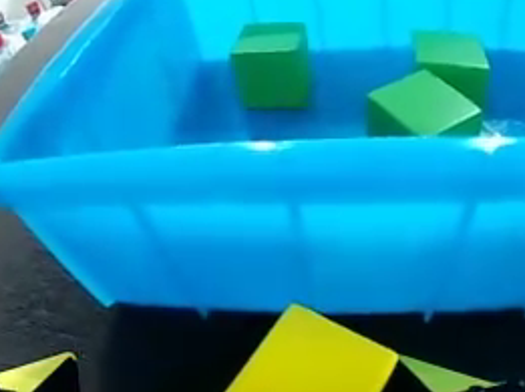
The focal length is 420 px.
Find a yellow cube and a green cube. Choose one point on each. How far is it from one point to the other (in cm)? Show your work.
Yellow cube: at (312, 380), depth ≈ 8.7 cm
Green cube: at (272, 53), depth ≈ 17.0 cm
Gap across the image ≈ 10.4 cm
Depth gap = 17.0 - 8.7 = 8.3 cm
Total distance = √(gap across the image² + depth gap²) = √(10.4² + 8.3²) = 13.3 cm
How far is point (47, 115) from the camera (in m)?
0.111
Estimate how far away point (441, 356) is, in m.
0.109
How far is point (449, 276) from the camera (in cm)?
9.5
